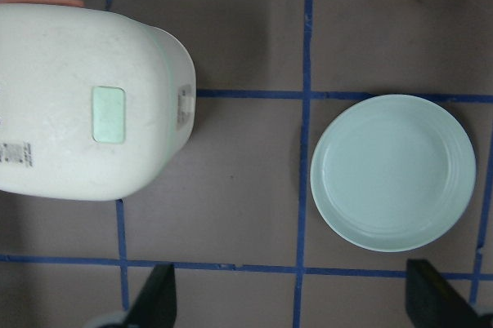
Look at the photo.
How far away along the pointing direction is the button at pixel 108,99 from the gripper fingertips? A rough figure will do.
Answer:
approx. 14 cm
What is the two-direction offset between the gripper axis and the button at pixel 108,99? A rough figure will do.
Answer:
left: 13 cm; up: 7 cm
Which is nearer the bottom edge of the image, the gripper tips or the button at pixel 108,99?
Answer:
the gripper tips
